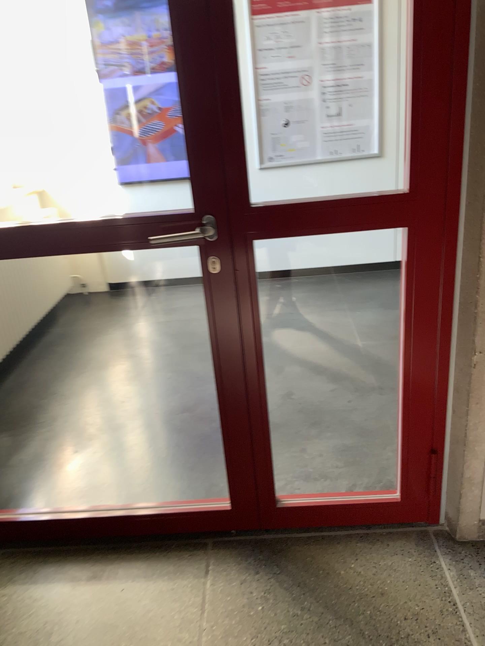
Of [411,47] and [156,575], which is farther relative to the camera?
[156,575]

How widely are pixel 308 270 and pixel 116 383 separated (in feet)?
6.49

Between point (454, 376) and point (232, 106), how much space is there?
3.14 feet

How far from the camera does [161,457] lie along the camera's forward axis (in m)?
2.26

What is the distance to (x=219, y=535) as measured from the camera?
1.83m

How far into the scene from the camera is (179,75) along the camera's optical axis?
4.26 ft

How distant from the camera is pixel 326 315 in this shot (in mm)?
3504

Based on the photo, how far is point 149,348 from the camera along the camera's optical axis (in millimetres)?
3256

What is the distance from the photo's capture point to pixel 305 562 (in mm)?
1695

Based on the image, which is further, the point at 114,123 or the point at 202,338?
the point at 114,123

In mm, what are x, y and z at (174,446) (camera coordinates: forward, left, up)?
(2318, 297, -539)

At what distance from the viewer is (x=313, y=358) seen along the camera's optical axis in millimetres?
2967

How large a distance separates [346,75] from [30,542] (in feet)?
11.1

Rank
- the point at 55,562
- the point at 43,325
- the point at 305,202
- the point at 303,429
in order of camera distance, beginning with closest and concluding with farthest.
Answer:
the point at 305,202, the point at 55,562, the point at 303,429, the point at 43,325

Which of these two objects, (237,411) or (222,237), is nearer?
(222,237)

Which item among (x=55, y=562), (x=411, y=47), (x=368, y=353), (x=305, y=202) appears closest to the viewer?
(x=411, y=47)

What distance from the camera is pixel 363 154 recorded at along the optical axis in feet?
12.8

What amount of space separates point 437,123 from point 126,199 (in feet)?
9.94

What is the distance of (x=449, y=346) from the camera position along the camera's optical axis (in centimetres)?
153

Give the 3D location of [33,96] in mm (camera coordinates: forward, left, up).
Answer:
(3811, 1486, 1590)

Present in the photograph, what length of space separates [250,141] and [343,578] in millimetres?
3054

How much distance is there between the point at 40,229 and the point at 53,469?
1.19 meters

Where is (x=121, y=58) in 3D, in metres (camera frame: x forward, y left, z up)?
(3.68, 0.83, 1.79)
